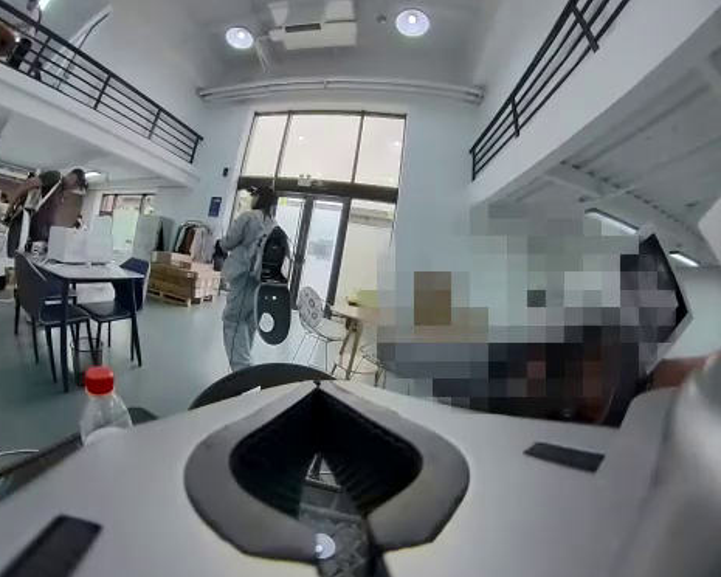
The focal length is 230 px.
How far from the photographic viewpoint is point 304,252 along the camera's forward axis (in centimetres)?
426.5

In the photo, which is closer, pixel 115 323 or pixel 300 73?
pixel 115 323

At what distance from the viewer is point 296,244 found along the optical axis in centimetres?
425.0

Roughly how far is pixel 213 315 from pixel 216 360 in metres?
1.355

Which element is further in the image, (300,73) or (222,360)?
(300,73)

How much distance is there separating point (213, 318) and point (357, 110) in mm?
4693

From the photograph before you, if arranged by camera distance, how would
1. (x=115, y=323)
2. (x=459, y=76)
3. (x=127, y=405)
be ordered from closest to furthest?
(x=127, y=405), (x=115, y=323), (x=459, y=76)

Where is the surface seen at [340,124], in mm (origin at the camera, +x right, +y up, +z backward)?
(-296, 3299, -4111)

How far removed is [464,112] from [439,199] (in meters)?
1.865

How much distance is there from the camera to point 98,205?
3.340 meters

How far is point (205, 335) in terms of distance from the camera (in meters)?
2.181

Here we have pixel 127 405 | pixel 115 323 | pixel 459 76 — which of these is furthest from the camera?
pixel 459 76

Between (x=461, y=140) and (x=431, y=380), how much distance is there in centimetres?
492.1

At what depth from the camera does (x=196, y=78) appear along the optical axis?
293.3 cm

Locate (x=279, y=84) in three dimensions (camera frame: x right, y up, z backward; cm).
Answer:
(-139.0, 395.1, -339.9)

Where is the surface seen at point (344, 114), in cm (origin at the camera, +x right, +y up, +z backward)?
(-18.9, 356.1, -409.3)

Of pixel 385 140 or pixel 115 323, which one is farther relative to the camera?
pixel 385 140

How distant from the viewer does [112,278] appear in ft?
3.159

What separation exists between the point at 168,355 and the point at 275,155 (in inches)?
166.64

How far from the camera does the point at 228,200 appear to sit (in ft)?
12.953

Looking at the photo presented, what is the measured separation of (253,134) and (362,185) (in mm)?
2702

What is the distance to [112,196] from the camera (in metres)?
3.481

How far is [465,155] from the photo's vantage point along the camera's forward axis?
12.511ft
